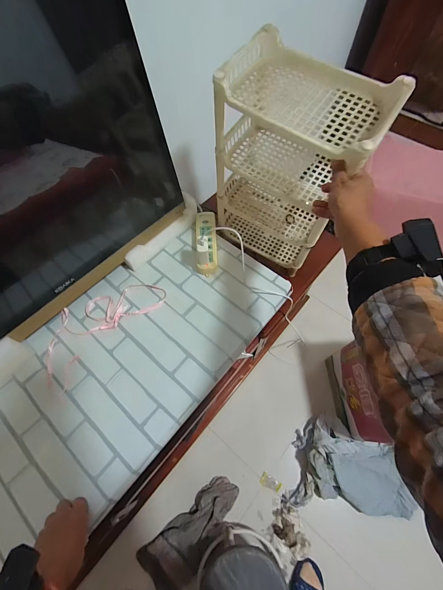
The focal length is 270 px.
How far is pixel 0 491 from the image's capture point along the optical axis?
47.3cm

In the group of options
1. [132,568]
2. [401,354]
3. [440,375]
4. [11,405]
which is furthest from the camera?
[132,568]

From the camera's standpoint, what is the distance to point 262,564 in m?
0.74

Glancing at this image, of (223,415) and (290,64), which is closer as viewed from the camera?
(290,64)

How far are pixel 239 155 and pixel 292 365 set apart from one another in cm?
85.5

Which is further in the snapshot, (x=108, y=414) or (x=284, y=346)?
(x=284, y=346)

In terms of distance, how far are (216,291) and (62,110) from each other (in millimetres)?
717

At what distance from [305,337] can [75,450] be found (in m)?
0.95

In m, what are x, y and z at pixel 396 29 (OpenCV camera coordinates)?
(0.712, -1.079, 1.084)

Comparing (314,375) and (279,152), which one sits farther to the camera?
(314,375)

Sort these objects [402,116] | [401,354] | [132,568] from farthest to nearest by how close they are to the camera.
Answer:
1. [402,116]
2. [132,568]
3. [401,354]

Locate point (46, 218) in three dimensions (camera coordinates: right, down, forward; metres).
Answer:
(-1.325, -0.577, 2.015)

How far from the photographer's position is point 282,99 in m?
0.45

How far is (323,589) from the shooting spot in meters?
0.82

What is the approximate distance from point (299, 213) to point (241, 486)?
952 mm

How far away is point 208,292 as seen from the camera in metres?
0.66

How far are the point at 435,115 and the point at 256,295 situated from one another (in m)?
2.15

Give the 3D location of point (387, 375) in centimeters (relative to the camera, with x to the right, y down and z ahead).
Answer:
(16.0, 7.8, 25.6)

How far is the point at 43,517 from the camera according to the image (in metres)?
0.45

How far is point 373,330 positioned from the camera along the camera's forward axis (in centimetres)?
28.1

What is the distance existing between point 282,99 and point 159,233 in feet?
1.32

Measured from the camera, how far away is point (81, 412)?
0.54 meters

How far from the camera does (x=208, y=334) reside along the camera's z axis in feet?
2.03
